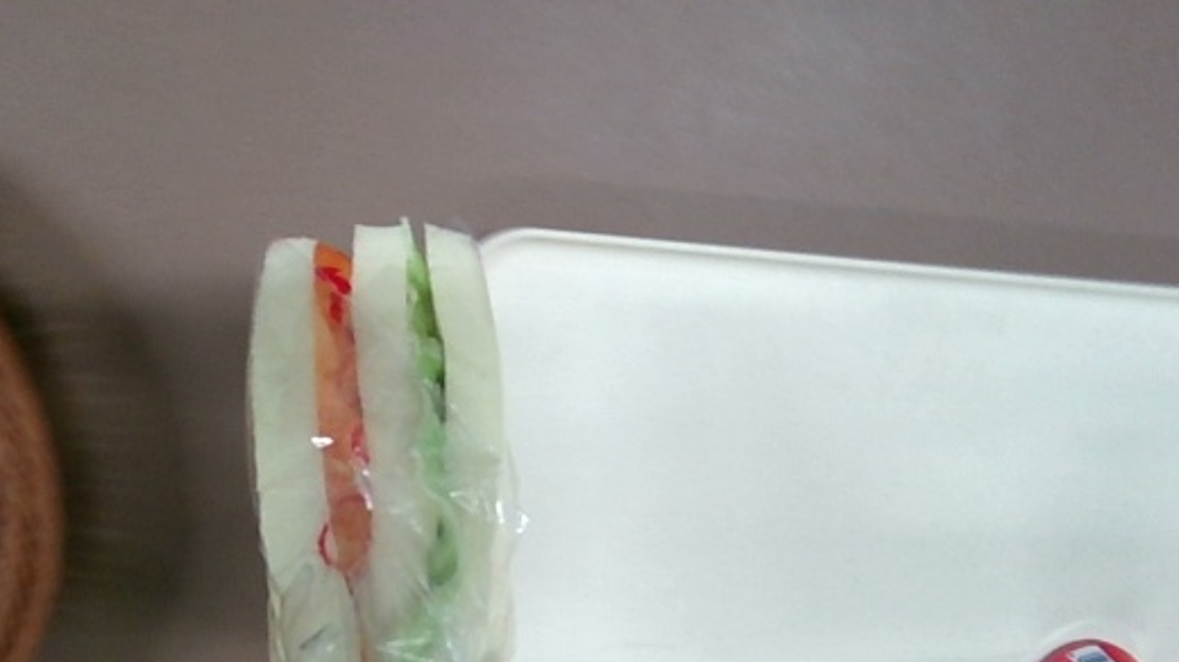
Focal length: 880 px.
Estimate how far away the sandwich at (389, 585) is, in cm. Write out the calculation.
Physical size ≈ 3.7 cm
Endpoints: (268, 595), (508, 576)
Size in the image = √((508 - 268)² + (595 - 576)²) = 241 px
Depth = focal length × physical size / size in the image = 880 × 3.7 / 241 = 13.5 cm
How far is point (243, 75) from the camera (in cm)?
33.0
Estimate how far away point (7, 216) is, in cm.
33.9
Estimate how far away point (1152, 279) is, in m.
0.36
